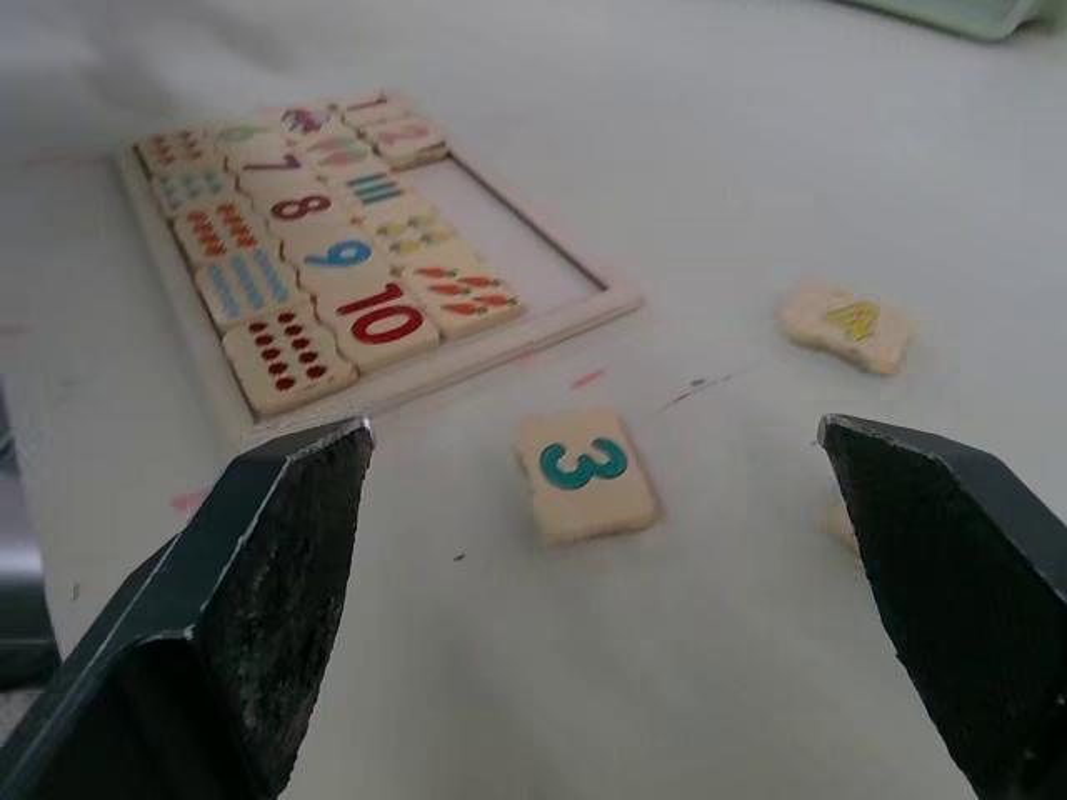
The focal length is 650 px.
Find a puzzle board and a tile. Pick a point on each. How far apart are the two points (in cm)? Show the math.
Puzzle board: at (387, 332), depth ≈ 19.0 cm
Tile: at (591, 490), depth ≈ 15.5 cm
Difference across the image ≈ 7.0 cm
Depth difference = 19.0 - 15.5 = 3.5 cm
Total distance = sqrt(difference across the image^2 + depth difference^2) = sqrt(7.0^2 + 3.5^2) = 7.8 cm
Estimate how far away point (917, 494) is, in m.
0.077
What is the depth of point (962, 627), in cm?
6.9
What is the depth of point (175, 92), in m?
0.319
